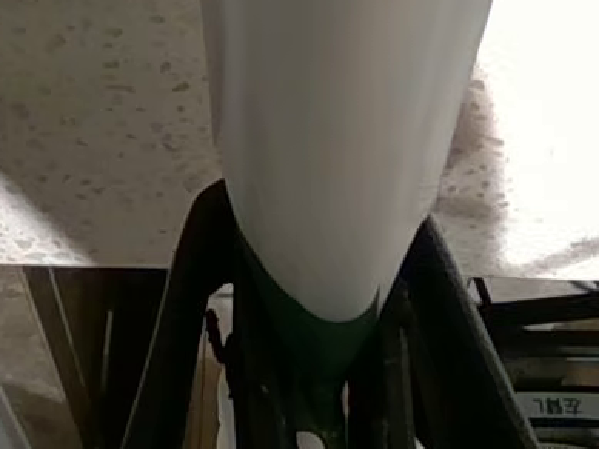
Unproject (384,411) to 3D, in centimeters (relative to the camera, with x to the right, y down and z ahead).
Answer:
(0.8, 1.8, 9.7)

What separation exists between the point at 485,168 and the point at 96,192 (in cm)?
9.1

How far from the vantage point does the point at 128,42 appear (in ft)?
0.640

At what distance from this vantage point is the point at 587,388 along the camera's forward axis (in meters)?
0.382

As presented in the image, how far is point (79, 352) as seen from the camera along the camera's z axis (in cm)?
78.1

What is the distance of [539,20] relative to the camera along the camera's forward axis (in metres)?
0.192

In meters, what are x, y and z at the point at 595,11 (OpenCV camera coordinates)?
(0.054, -0.039, 0.191)

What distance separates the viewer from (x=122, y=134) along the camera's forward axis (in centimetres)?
21.8

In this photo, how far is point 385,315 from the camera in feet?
0.347

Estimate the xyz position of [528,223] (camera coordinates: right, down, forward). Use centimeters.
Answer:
(5.5, 0.0, 24.9)

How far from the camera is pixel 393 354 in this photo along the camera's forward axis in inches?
4.05

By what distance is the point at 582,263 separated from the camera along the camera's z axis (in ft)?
0.875

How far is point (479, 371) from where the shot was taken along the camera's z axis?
0.099 meters
